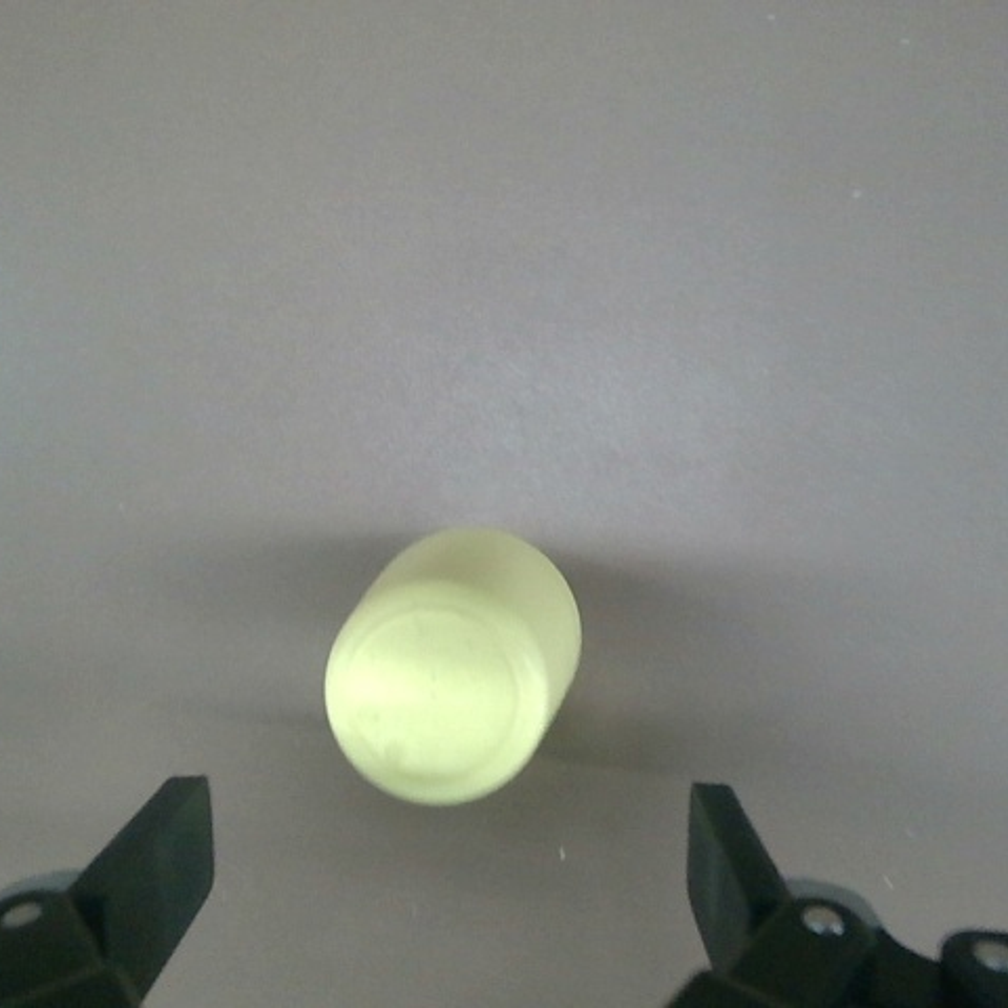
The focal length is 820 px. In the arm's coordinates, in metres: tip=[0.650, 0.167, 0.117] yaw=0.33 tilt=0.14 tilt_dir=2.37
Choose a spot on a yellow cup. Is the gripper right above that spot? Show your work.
Yellow cup: at (456, 652)
Where the gripper would land: (475, 751)
Gap right in the image ≈ -0.004 m
Gap up in the image ≈ 0.025 m
Image right, in the arm's axes = (cos(yaw), sin(yaw)) = (cos(0.33), sin(0.33)) = (0.946, 0.324)
Image up, in the arm's axes = (-sin(yaw), cos(yaw)) = (-0.324, 0.946)
Move = gap right × image right + gap up × image up = -0.004 × (0.946, 0.324) + 0.025 × (-0.324, 0.946) = (-0.012, 0.022) m
New position = tip + move = (0.650, 0.167) + (-0.012, 0.022) = (0.638, 0.189) m
Distance to move = √((-0.012)² + 0.022²) = 0.025 m
Lined up (within 0.02 m)? 0.025 ≥ 0.02, so no
